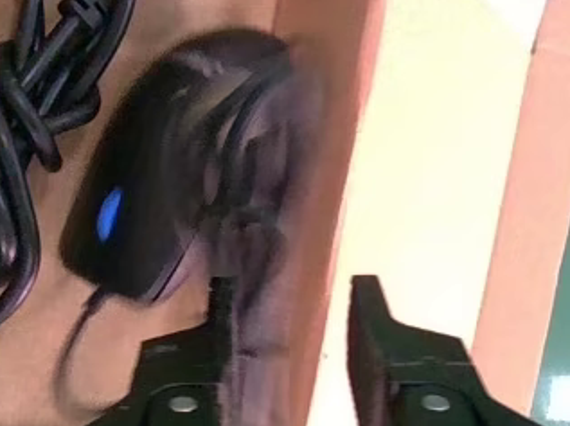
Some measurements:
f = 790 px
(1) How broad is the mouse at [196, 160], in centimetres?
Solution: Around 6.8 cm across.
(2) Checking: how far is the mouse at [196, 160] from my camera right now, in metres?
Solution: Depth: 0.257 m.
